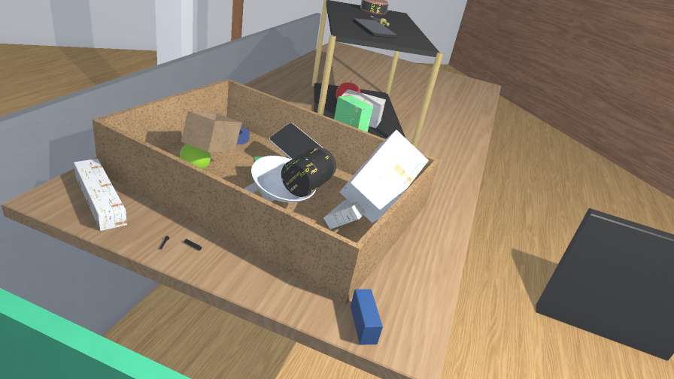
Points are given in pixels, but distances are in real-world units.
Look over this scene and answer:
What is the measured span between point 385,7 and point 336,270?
0.979 meters

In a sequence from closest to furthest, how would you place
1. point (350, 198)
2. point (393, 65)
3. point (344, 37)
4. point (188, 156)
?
point (350, 198)
point (188, 156)
point (344, 37)
point (393, 65)

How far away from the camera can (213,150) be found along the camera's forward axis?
0.958 m

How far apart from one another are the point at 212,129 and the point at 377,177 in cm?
34.8

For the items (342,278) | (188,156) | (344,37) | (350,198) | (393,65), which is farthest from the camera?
(393,65)

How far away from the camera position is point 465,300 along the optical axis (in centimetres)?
179.7

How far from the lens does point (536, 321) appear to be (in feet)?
5.786

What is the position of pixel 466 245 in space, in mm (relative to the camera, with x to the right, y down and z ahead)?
(270, 117, 968)

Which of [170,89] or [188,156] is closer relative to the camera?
[188,156]

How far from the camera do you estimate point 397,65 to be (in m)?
2.056

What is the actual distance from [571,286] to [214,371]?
1.283 metres

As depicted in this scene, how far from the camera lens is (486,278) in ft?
6.339

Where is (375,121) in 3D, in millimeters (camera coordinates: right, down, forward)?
(115, -202, 1372)

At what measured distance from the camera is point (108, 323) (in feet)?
4.602

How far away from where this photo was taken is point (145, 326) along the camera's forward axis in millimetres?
1447

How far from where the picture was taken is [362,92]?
1.636 m

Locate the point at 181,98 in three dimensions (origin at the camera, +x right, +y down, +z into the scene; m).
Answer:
(-0.365, -0.215, 1.086)

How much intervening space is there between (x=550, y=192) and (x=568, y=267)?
1.142m

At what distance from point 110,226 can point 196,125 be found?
260mm

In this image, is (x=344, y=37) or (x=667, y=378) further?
(x=667, y=378)

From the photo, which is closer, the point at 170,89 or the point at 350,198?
the point at 350,198

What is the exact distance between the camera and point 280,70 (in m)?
1.726

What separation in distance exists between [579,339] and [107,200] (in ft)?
5.496
